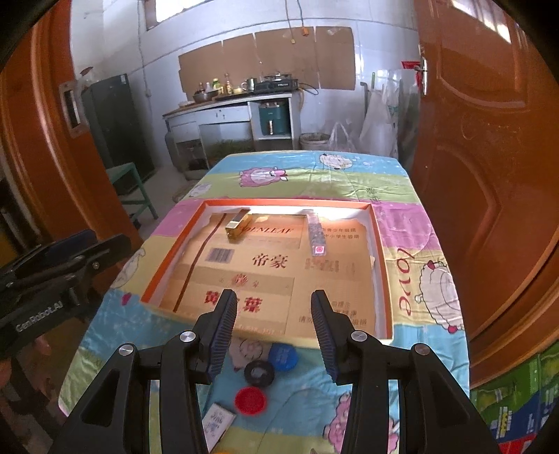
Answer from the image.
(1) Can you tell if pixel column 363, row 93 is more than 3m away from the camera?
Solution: No
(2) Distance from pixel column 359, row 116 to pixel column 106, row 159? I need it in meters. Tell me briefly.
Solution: I get 2.66m.
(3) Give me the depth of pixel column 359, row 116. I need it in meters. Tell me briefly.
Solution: Maybe 1.64m.
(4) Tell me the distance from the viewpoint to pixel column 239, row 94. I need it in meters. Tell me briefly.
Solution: Maybe 1.39m.
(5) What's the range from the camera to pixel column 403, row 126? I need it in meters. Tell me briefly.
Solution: 1.19m or so.
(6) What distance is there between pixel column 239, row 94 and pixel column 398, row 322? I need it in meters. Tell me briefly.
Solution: Approximately 1.75m.
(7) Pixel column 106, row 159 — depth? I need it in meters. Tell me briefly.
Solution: About 1.72m.
